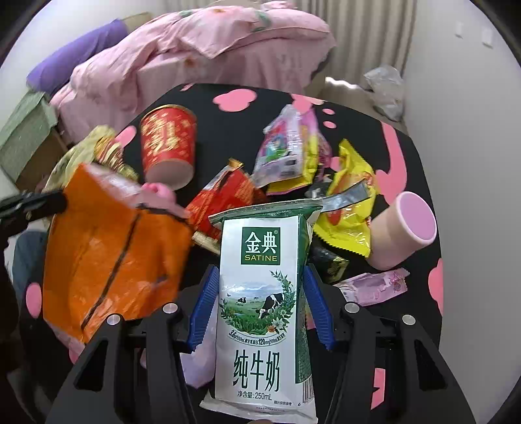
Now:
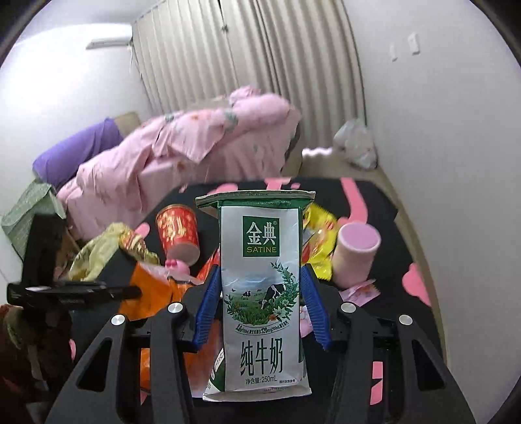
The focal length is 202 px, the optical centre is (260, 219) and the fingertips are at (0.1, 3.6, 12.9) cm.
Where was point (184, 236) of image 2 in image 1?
[174, 149]
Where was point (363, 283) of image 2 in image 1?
[397, 271]
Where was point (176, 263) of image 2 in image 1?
[157, 188]
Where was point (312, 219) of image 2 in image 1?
[349, 165]
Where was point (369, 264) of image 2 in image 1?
[411, 252]
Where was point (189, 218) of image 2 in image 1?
[185, 123]
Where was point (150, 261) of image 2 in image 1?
[125, 179]
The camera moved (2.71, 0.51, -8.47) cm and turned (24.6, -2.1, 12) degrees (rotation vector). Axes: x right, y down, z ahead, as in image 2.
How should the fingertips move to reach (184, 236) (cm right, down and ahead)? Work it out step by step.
Match in image 1: (174, 149)
Lens distortion: too large to triangulate
Depth by eye: about 26.8 cm
Right of the camera: about -10.7 cm
Down from the camera: about 2.3 cm
Offset = (right, down, depth) - fingertips = (-10.7, 2.3, 26.8) - (0.1, 3.6, 12.9) = (-10.8, -1.3, 13.9) cm
Between the fingers? no
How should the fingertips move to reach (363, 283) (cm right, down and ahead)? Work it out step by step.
Match in image 1: (397, 271)
Lens distortion: too large to triangulate
Depth by eye: about 20.9 cm
Right of the camera: about 12.2 cm
Down from the camera: about 7.6 cm
Offset = (right, down, depth) - fingertips = (12.2, 7.6, 20.9) - (0.1, 3.6, 12.9) = (12.1, 4.0, 8.0) cm
Between the fingers? no
